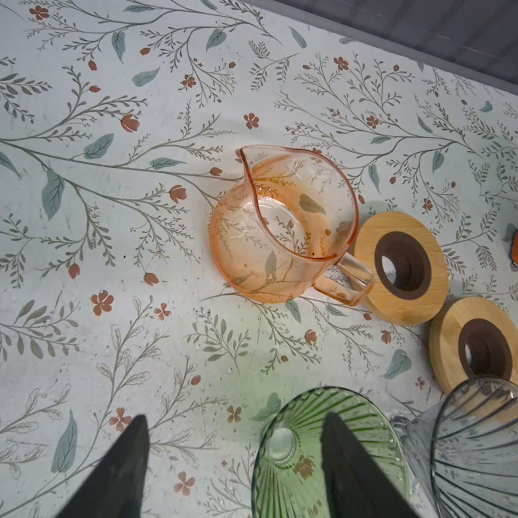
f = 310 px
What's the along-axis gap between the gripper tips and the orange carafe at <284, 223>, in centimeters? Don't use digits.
Twenty-one centimetres
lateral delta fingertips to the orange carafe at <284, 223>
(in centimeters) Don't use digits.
Right: five centimetres
